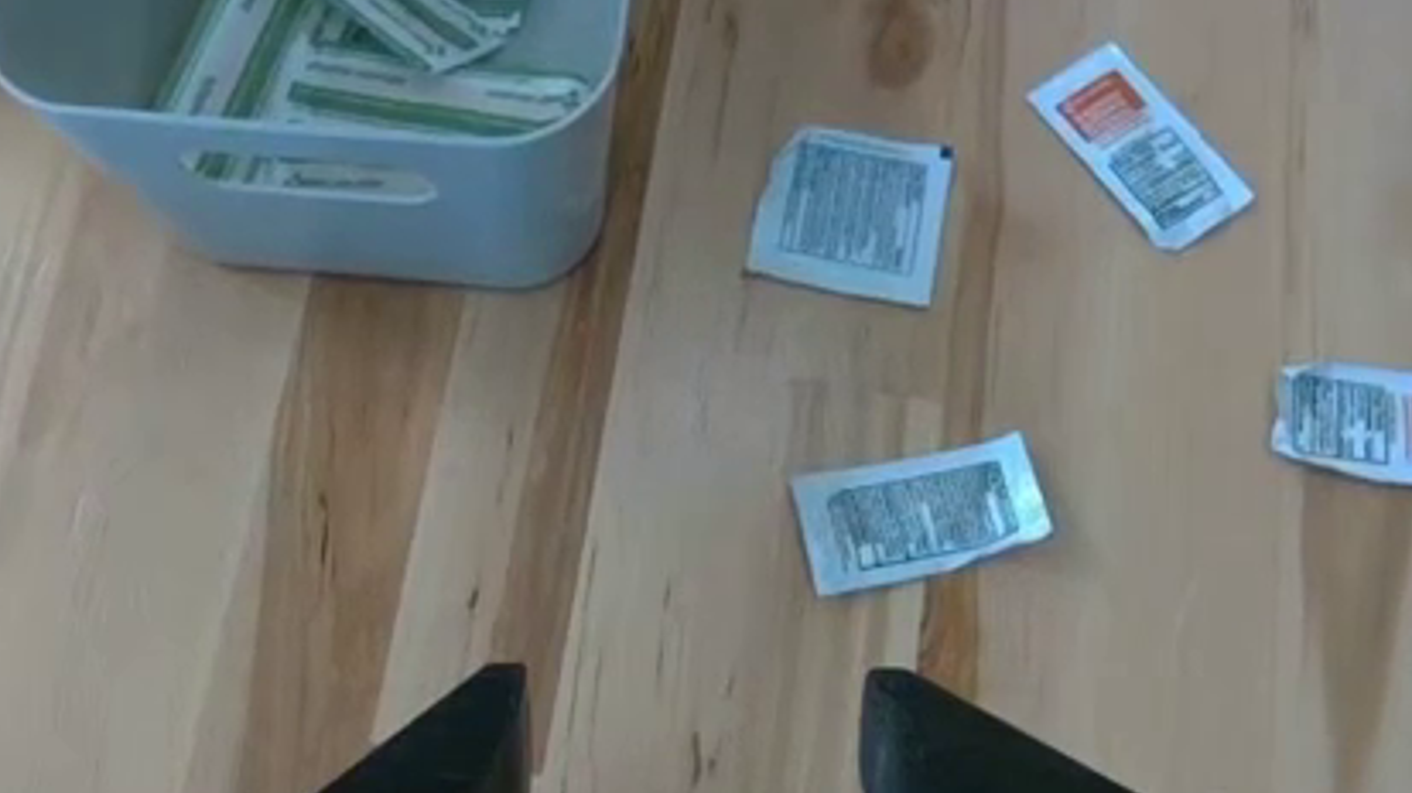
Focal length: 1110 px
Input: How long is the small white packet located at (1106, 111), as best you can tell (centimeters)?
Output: 6.0cm.
